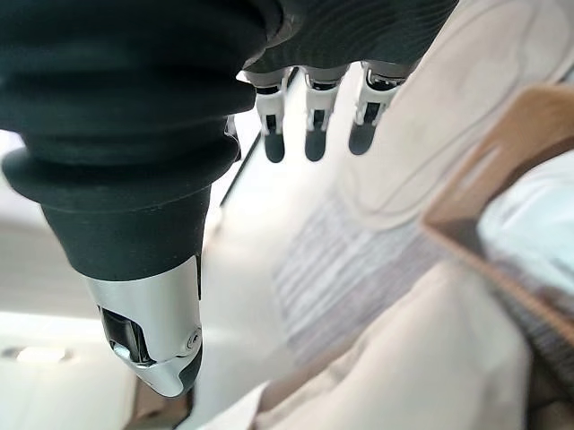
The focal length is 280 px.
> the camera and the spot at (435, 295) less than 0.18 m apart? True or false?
false
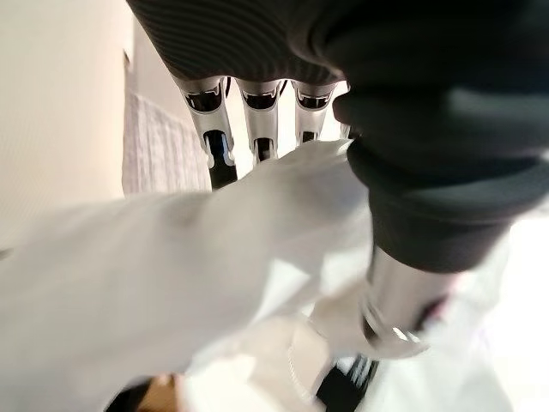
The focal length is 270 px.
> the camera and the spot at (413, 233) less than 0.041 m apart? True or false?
false
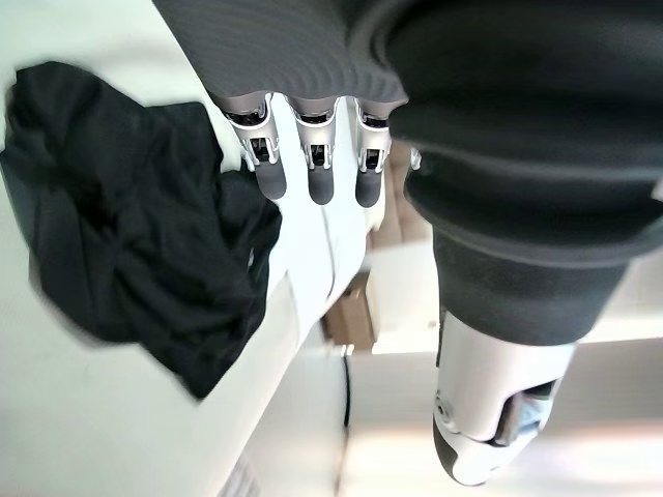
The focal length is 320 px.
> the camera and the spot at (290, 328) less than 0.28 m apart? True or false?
false
